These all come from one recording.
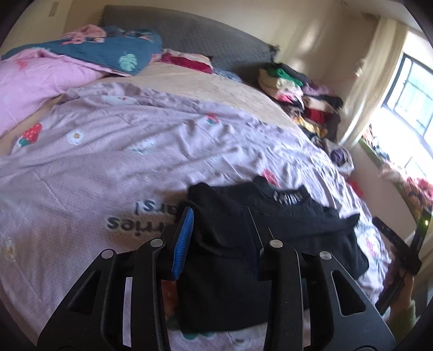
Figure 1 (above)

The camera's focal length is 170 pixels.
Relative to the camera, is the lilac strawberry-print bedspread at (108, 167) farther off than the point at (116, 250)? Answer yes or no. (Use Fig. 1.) Yes
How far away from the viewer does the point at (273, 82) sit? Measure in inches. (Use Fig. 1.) About 53.1 inches
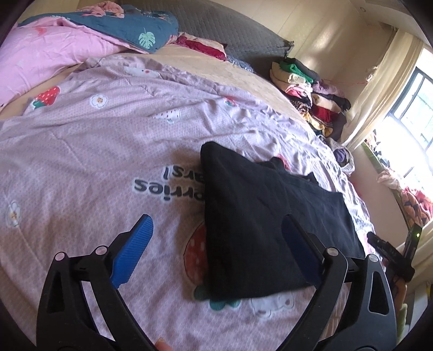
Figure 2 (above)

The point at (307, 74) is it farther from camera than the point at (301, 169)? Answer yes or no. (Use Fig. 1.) Yes
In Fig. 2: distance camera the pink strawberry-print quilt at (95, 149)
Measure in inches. About 6.6 inches
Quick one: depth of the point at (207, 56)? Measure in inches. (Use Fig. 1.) About 55.1 inches
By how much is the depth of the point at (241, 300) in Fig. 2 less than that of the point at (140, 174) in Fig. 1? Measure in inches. 3.6 inches
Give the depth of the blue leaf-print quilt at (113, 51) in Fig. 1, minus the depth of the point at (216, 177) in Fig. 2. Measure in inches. 10.4 inches
